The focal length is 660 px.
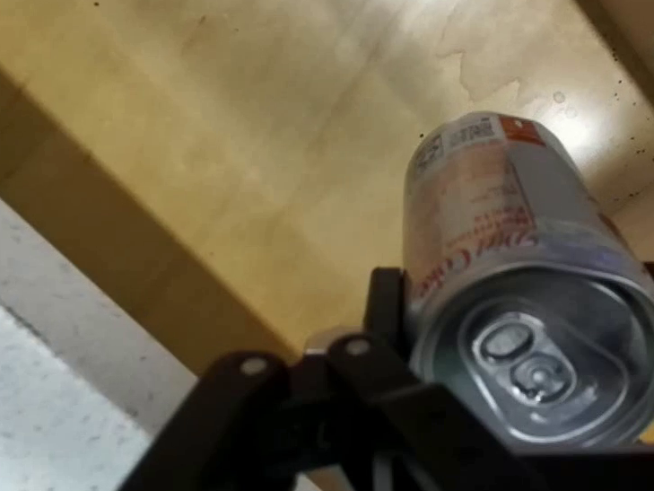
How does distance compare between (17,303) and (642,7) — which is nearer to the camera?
(17,303)

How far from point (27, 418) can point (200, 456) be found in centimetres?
10.6

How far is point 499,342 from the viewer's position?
0.136 metres

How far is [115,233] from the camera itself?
0.328 meters

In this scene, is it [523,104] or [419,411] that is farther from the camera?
[523,104]

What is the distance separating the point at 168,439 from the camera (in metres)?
0.101

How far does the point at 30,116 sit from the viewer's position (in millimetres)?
315

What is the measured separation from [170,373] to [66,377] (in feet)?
0.089

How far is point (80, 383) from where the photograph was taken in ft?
0.578

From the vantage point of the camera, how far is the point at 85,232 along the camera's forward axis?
0.328 metres

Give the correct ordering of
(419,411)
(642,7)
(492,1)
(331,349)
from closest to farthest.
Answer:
(419,411) → (331,349) → (642,7) → (492,1)

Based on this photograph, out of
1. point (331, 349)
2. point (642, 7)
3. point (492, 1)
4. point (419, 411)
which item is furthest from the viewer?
point (492, 1)

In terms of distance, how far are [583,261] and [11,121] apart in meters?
0.277

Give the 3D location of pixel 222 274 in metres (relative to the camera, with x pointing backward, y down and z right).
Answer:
(-0.332, 0.014, -0.051)

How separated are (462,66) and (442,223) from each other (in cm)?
16.0

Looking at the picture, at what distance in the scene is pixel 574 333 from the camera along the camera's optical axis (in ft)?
0.438

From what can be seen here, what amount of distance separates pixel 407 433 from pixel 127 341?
0.117 metres

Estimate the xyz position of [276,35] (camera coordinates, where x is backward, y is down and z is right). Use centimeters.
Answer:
(-29.8, -9.4, -2.2)

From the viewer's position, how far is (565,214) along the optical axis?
14.5cm

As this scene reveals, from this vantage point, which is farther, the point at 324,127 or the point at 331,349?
the point at 324,127

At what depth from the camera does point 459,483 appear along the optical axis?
3.21 inches

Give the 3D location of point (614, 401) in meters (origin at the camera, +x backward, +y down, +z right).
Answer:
(-0.137, 0.034, 0.062)
